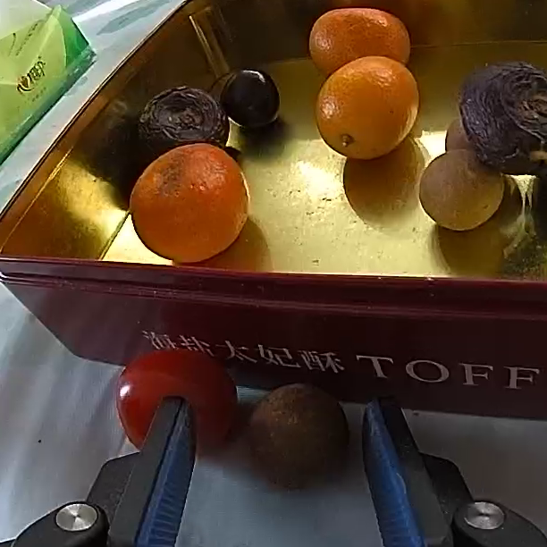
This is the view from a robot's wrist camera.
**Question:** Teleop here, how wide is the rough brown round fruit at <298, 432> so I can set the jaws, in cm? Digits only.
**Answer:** 2.4

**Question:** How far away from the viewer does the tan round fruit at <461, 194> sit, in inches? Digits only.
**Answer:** 5.9

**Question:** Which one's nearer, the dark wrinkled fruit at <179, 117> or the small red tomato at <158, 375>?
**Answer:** small red tomato

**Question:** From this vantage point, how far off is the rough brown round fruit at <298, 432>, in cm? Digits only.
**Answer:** 11.7

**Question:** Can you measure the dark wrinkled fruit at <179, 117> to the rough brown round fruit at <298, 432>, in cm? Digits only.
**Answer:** 14.6

